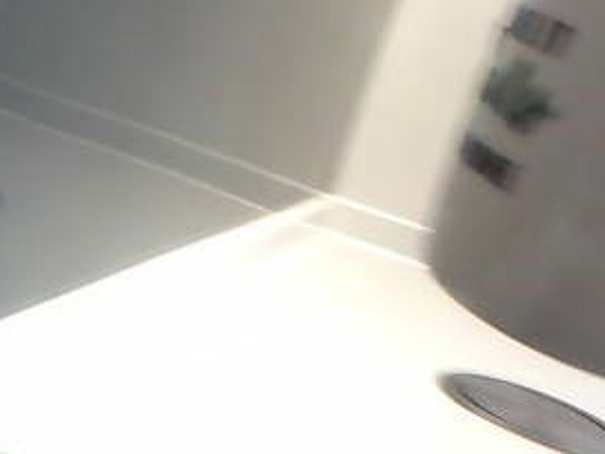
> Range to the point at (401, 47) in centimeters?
146.1 cm
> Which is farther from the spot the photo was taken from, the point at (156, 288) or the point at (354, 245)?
the point at (354, 245)
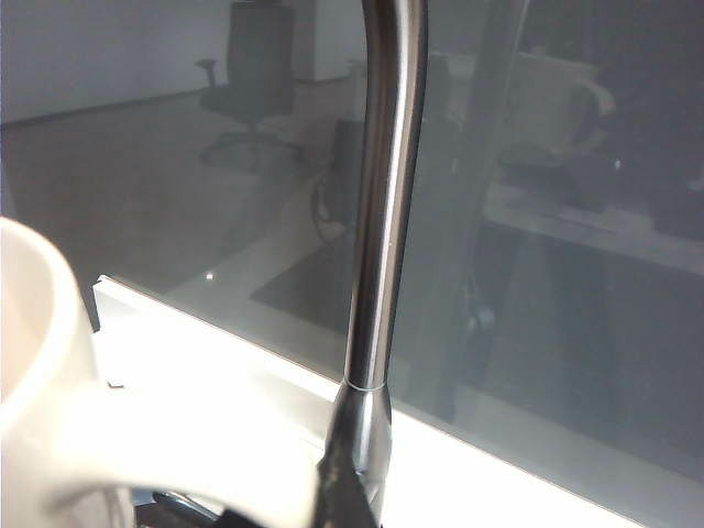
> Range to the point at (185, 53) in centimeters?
34.1 cm
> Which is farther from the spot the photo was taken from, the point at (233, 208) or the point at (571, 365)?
the point at (233, 208)
